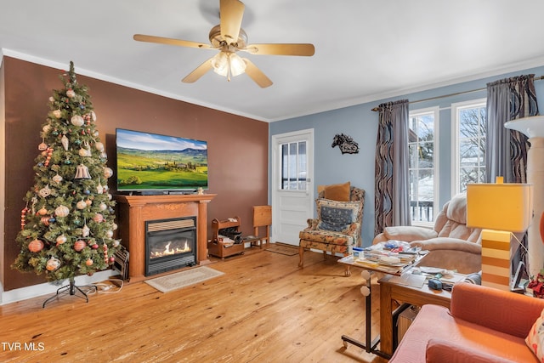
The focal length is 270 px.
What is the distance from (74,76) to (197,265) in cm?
269

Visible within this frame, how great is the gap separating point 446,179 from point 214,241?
3.43 meters

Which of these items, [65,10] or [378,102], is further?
[378,102]

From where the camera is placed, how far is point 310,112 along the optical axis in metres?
4.87

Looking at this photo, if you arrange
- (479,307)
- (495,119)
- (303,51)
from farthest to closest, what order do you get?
(495,119) → (303,51) → (479,307)

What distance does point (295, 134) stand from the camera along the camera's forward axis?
16.8 ft

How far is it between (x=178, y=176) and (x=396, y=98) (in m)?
3.33

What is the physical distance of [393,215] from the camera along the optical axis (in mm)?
3699

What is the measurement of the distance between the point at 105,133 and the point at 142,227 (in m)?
1.25

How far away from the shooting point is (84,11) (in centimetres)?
208

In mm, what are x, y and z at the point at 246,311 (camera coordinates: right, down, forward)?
(-234, 1213, 2502)

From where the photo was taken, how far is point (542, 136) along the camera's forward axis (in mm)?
2273

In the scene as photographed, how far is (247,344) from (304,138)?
12.1ft

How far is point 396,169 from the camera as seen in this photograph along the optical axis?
12.1 feet

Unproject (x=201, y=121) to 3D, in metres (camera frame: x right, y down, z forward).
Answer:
(-1.15, -0.97, 4.35)

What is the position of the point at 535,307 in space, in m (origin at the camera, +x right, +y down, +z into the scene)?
(1.25, 0.60, 1.27)

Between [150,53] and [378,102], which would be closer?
[150,53]

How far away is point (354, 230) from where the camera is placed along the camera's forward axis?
3738 millimetres

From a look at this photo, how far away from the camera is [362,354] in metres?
1.90

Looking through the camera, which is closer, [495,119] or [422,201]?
[495,119]

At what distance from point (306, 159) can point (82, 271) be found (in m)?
3.68

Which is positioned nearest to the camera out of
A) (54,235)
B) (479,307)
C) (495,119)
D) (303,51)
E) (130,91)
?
(479,307)

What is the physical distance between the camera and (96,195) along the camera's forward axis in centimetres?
277
